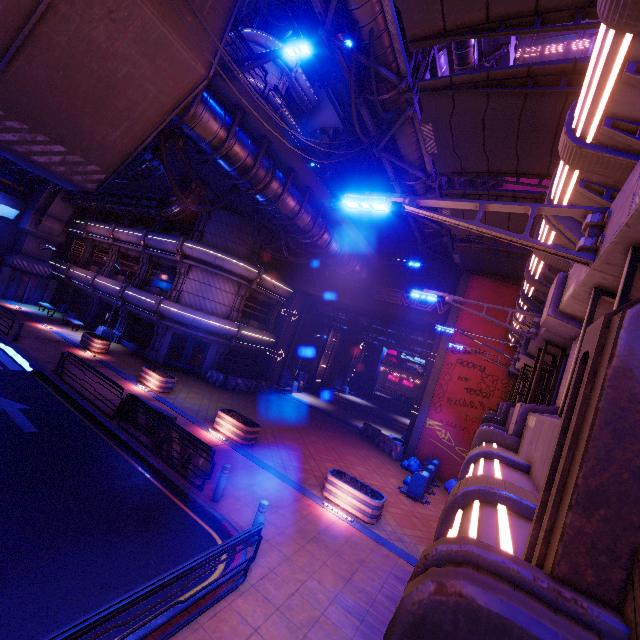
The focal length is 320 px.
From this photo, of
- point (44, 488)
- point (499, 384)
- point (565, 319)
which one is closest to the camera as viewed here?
point (565, 319)

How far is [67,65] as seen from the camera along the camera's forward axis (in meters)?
7.08

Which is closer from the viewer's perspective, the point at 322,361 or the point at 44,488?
the point at 44,488

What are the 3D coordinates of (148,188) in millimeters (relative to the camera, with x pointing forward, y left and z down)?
(26094, 13985, -10723)

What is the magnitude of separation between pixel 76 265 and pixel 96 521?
3186 centimetres

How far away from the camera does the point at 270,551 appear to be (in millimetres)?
8008

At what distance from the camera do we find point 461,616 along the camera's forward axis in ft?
2.38

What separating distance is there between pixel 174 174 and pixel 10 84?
14979 mm

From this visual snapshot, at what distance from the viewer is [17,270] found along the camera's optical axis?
28641mm

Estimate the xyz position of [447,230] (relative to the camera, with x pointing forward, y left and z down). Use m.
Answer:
(19.02, -7.58, -5.32)

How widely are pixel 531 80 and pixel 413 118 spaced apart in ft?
15.7

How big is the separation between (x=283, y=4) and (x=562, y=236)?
19.7 metres

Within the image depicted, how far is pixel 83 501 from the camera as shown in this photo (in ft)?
25.6

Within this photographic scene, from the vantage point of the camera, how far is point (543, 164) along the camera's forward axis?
31.8 feet

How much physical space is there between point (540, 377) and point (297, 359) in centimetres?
2499

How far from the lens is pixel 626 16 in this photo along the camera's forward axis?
262 cm

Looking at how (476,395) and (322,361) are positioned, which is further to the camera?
(322,361)

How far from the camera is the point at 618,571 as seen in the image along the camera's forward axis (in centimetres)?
84

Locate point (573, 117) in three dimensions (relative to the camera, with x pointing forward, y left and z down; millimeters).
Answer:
(4082, -3234, -2583)

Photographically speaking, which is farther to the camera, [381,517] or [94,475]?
[381,517]

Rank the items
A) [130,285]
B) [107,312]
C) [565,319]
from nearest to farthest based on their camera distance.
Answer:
[565,319], [130,285], [107,312]

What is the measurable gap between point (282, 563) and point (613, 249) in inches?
349

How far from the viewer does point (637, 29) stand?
8.66ft
